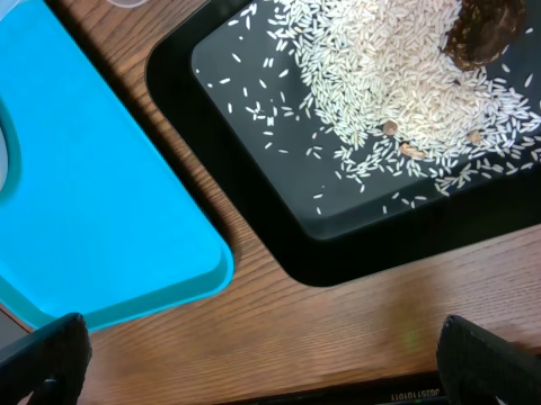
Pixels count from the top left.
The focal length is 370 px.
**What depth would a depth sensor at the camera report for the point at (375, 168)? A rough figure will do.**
In camera coordinates, the point at (375, 168) has a depth of 24 centimetres.

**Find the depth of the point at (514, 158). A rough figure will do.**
The photo places the point at (514, 158) at a depth of 22 centimetres.

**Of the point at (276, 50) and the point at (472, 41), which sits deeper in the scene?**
When the point at (276, 50) and the point at (472, 41) are compared by camera distance, the farther is the point at (276, 50).

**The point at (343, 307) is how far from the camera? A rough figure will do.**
The depth of the point at (343, 307) is 32 centimetres.

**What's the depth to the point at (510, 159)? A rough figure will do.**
The photo places the point at (510, 159) at a depth of 22 centimetres.

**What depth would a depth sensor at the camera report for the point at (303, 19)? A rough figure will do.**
The camera depth at the point at (303, 19) is 20 centimetres.

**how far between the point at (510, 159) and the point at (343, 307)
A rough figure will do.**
As the crow flies, the point at (510, 159) to the point at (343, 307) is 18 centimetres.

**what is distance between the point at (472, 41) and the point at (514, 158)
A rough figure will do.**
The point at (472, 41) and the point at (514, 158) are 8 centimetres apart.

